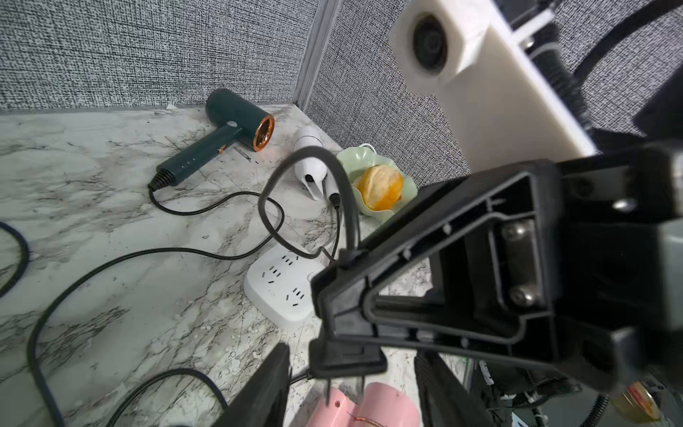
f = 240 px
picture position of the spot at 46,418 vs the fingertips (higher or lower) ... lower
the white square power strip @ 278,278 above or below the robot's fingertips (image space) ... above
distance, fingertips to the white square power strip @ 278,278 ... 0.233 meters
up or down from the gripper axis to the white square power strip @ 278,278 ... down
